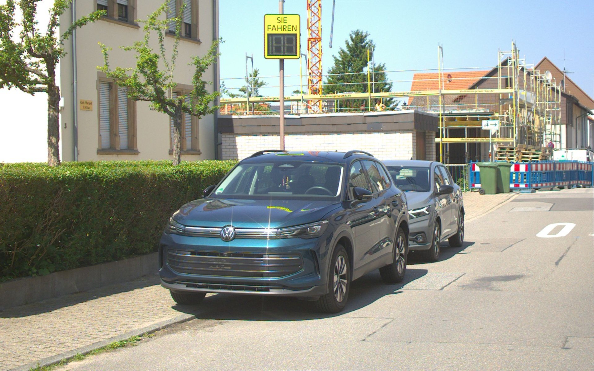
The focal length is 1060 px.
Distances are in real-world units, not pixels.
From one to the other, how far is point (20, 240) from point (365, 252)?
366 cm

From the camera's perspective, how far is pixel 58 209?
1121 cm

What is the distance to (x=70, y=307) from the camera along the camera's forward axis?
35.7ft

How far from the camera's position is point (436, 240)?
15406 mm

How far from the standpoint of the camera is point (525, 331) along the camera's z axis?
31.4ft

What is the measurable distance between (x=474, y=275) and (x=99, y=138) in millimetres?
14486

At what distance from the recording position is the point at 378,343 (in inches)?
360

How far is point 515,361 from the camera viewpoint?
26.7ft

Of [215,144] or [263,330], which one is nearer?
[263,330]

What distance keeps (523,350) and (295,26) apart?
404 inches

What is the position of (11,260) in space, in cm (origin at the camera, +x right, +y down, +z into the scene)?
(-296, 81, 1106)

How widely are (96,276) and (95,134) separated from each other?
14.5 m

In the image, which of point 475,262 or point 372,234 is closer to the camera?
point 372,234

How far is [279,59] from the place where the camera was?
17910mm

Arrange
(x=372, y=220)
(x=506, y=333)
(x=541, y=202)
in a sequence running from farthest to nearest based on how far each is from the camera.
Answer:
1. (x=541, y=202)
2. (x=372, y=220)
3. (x=506, y=333)

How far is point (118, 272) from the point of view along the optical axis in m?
12.5

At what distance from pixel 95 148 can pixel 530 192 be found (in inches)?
649

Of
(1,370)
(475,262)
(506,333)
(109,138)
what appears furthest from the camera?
(109,138)

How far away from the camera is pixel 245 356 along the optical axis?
338 inches

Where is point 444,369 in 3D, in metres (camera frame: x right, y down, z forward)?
(1.12, 1.40, 7.96)

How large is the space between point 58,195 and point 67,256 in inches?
26.5

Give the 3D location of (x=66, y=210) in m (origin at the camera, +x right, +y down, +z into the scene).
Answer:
(-2.43, 0.30, 11.25)

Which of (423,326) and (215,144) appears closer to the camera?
(423,326)
